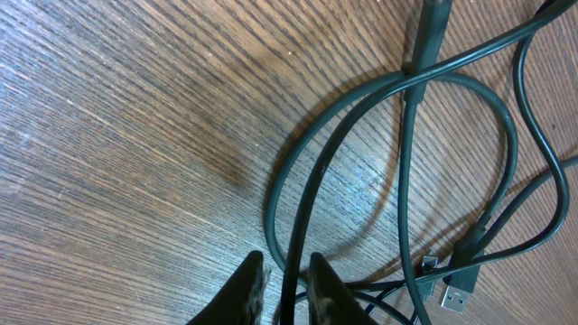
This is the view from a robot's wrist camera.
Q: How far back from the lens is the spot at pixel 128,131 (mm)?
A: 88 mm.
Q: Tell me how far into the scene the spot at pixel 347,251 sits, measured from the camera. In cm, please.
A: 14.1 cm.
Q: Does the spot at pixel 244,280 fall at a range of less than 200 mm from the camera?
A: Yes.
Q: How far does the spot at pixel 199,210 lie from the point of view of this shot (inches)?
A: 4.2 in.
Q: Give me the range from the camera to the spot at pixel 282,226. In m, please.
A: 0.122 m.
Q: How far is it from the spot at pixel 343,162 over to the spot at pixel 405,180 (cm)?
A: 3.1 cm.
